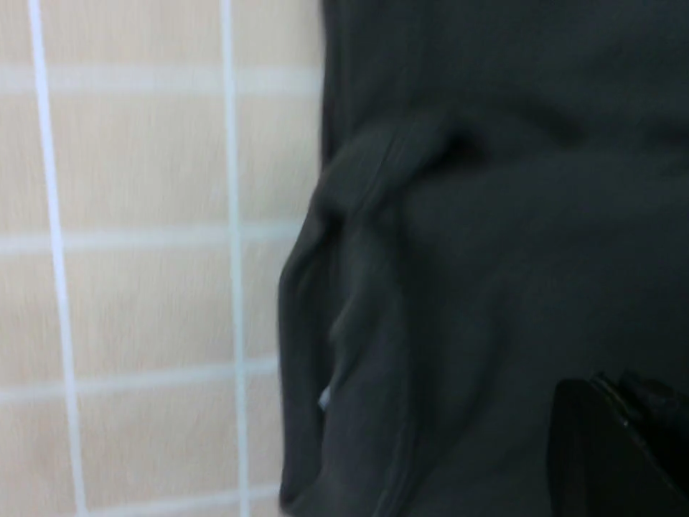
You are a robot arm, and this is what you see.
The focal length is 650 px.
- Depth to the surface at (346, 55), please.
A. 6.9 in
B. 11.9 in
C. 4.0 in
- A
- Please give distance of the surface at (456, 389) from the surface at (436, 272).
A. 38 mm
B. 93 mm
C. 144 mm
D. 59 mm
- A
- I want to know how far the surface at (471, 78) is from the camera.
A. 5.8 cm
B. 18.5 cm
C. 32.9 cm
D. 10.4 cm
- B
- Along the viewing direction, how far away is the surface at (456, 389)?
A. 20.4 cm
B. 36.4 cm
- A
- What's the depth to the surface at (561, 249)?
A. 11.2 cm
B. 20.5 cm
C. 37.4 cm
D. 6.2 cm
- B
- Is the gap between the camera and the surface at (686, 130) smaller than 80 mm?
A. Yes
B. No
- B
